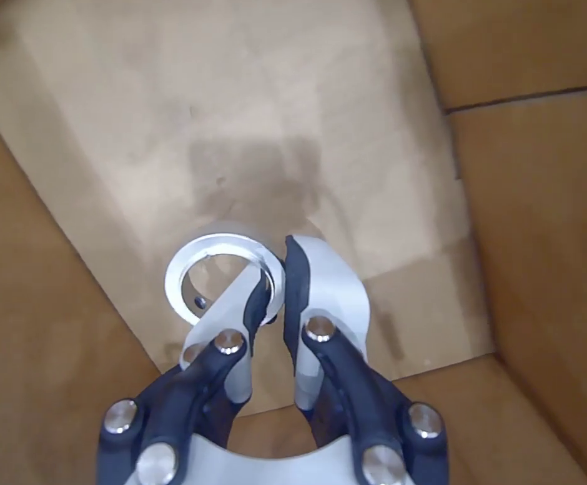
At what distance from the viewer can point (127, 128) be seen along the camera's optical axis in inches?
6.02

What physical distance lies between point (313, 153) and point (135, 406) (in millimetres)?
130

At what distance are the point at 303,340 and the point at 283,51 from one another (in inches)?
5.09

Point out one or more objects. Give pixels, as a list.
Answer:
- metal ring (175,277)

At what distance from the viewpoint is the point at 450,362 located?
0.19 m

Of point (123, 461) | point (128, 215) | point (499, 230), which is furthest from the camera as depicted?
point (128, 215)

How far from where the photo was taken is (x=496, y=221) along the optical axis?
0.438 feet

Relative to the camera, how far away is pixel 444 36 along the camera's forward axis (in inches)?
4.48

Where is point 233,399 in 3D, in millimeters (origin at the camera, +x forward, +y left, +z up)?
(84, 18, -47)

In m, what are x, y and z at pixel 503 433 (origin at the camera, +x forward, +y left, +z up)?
(0.144, -0.110, -0.100)

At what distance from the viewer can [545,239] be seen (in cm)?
10.3

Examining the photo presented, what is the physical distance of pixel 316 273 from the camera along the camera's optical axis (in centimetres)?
9.8

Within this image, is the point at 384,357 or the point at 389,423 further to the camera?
the point at 384,357

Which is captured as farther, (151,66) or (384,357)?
(384,357)

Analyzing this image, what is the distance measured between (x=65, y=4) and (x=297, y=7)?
11.3 centimetres

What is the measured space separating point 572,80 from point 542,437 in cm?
16.2

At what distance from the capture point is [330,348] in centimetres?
7.9

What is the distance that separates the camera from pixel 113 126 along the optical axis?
0.15 meters
